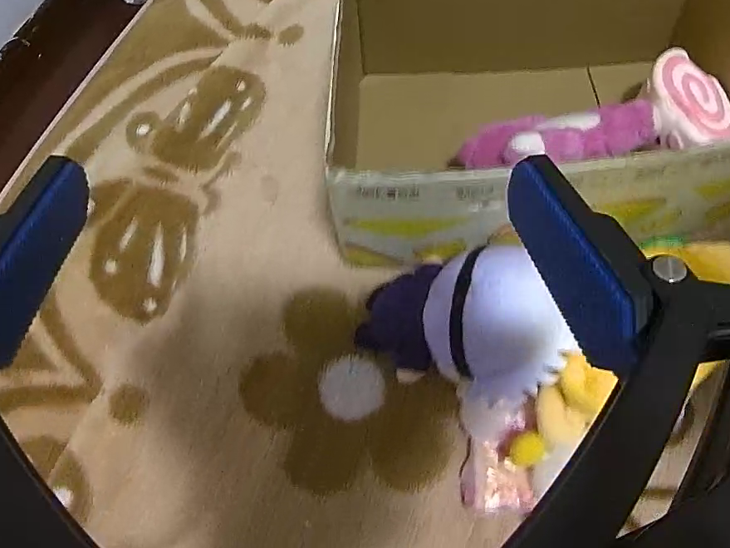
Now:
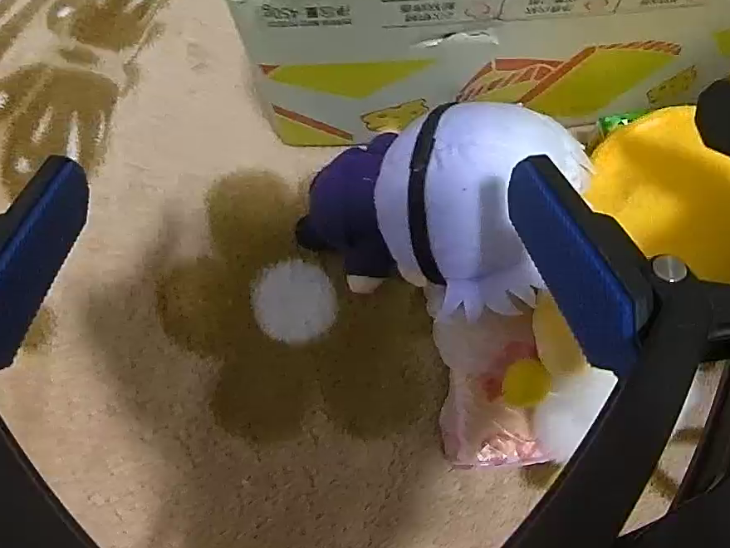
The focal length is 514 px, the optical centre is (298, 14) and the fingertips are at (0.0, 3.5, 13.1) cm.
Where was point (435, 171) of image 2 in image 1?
[471, 300]
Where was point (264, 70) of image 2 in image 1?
[345, 222]
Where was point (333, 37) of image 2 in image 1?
[402, 206]
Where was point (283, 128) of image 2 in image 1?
[348, 253]
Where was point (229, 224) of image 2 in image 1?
[301, 328]
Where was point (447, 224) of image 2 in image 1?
[477, 337]
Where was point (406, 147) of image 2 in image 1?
[450, 281]
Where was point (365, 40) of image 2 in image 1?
[425, 207]
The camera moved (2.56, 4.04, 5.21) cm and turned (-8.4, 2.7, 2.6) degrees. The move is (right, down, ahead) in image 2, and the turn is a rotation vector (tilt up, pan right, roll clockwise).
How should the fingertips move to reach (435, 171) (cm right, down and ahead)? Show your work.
Same point in image 1: (471, 300)
Lens distortion: too large to triangulate
Depth ≈ 14.6 cm
Right of the camera ≈ 4.1 cm
Down from the camera ≈ 4.7 cm
Offset = (right, down, depth) − fingertips = (4.1, 4.7, 14.6) − (0.0, 3.5, 13.1) = (4.1, 1.2, 1.5) cm
Would closing now pinch that exact spot? maybe
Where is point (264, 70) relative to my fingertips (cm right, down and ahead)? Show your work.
Same point in image 1: (345, 222)
Lens distortion: too large to triangulate
Depth ≈ 17.7 cm
Right of the camera = (x − centre x) × depth ÷ focal length = (264 − 298) × 17.7 ÷ 514 = -1.2 cm
Down from the camera = (y − centre y) × depth ÷ focal length = (70 − 14) × 17.7 ÷ 514 = 1.9 cm
Offset = (right, down, depth) − fingertips = (-1.2, 1.9, 17.7) − (0.0, 3.5, 13.1) = (-1.2, -1.6, 4.6) cm
Would closing now pinch that exact spot? no
